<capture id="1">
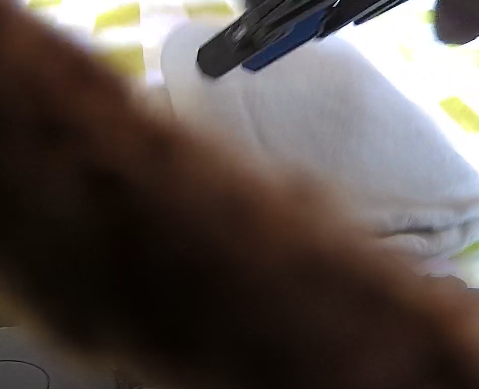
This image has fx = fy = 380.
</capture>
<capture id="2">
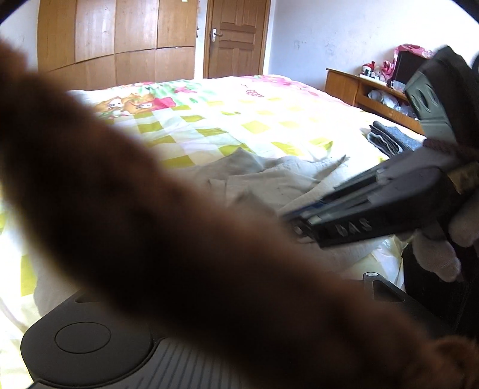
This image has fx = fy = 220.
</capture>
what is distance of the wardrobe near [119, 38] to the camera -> Roughly 144.6 centimetres
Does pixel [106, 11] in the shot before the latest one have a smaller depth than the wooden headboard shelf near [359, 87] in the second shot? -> Yes
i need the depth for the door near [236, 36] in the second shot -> Roughly 238.7 centimetres
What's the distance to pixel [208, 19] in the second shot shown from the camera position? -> Roughly 208.7 centimetres
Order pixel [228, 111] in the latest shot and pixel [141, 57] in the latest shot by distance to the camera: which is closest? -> Pixel [228, 111] in the latest shot
